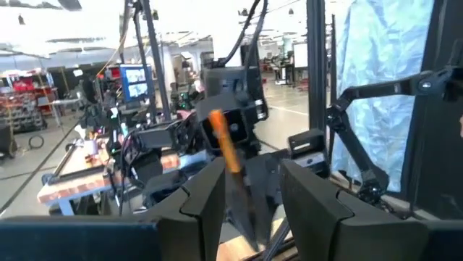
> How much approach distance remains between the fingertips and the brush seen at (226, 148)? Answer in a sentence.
The approach-axis offset between the TCP and the brush seen at (226, 148) is 0.114 m.
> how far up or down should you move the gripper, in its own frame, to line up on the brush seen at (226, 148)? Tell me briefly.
The gripper should go 0.037 m down.
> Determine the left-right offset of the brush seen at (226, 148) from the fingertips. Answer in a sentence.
Relative to the jaws, the side-to-side position of the brush seen at (226, 148) is 0.017 m to the left.
